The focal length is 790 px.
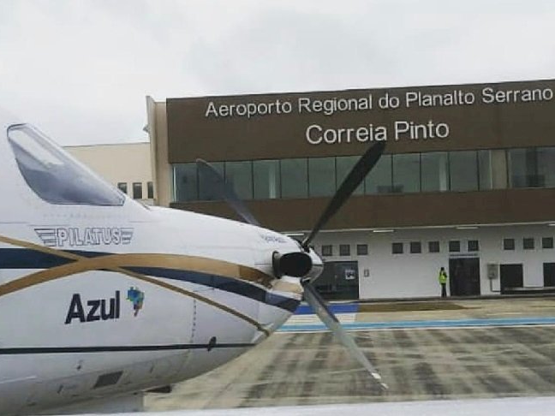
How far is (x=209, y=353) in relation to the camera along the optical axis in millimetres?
5136

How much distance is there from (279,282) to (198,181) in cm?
3197

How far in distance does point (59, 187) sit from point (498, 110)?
3552cm

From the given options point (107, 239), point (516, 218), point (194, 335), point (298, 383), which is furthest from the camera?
point (516, 218)

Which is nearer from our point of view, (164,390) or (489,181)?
(164,390)

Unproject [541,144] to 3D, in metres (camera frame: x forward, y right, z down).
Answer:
(37.09, 12.36, -2.99)

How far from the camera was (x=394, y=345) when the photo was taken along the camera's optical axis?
16.5 m

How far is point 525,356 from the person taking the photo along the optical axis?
14061 millimetres

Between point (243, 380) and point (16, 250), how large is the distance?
8.94 metres

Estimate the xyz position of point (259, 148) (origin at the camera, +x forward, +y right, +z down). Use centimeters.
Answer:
(3774, -88, -285)

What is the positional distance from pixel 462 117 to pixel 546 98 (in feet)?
12.8

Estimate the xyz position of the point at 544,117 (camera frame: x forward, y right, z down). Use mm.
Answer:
(37246, 12536, -4247)

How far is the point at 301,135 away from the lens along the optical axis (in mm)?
37610

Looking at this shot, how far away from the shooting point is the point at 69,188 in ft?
13.5

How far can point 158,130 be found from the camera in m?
38.3

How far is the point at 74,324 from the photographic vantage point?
12.5 feet

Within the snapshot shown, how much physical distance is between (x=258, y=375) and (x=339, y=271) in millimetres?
26244

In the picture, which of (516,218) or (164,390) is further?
(516,218)

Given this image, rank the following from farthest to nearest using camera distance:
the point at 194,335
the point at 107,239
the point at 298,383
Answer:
the point at 298,383 > the point at 194,335 > the point at 107,239

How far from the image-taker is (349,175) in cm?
786

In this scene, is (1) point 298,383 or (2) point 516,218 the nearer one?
(1) point 298,383

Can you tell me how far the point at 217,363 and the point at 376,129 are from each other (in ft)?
108

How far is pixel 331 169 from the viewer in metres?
37.6
